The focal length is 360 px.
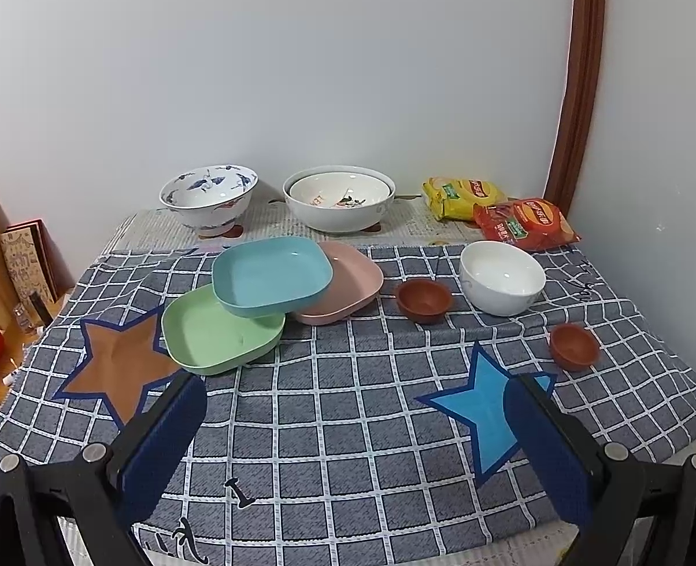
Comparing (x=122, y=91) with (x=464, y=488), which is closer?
(x=464, y=488)

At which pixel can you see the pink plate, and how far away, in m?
(347,291), 0.475 m

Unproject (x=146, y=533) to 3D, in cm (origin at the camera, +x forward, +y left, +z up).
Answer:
(21.4, 17.6, -21.8)

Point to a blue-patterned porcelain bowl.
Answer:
(208, 198)

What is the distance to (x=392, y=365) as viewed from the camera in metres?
0.382

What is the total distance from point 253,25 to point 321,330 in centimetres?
54.6

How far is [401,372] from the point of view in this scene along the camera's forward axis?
1.237 feet

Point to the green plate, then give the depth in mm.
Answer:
(217,335), 408 mm

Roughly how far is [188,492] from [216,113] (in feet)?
2.042

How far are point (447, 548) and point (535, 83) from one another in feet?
2.731

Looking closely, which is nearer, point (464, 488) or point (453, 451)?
point (464, 488)

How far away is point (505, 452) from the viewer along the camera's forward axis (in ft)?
0.967

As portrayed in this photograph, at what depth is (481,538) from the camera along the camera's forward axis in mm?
228

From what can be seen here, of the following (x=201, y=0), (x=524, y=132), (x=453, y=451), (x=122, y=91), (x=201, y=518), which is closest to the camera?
(x=201, y=518)

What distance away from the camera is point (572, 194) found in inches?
28.34

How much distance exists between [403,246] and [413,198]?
21.6cm

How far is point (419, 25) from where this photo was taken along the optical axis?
0.535 metres

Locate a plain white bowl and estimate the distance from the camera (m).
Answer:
[502, 277], 0.478 m

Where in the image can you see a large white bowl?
(338, 205)

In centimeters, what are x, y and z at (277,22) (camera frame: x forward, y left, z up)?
(50.8, 13.0, 46.9)

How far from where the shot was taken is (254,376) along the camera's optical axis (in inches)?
14.39

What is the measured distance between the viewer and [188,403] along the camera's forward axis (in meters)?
0.094

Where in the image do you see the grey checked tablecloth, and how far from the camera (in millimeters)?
[362, 451], 302 millimeters
